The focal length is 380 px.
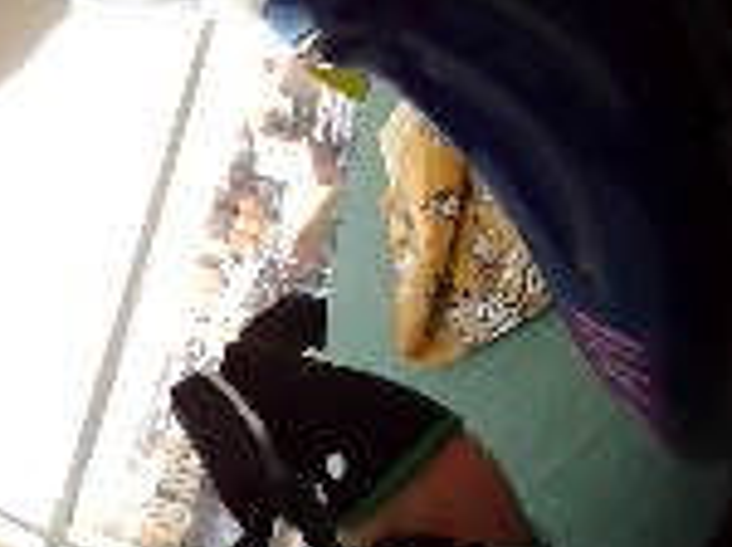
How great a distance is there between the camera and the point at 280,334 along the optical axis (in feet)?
3.07

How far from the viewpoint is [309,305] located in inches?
39.46

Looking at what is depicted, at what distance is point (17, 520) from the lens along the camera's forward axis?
0.98m

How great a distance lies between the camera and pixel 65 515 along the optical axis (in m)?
1.05
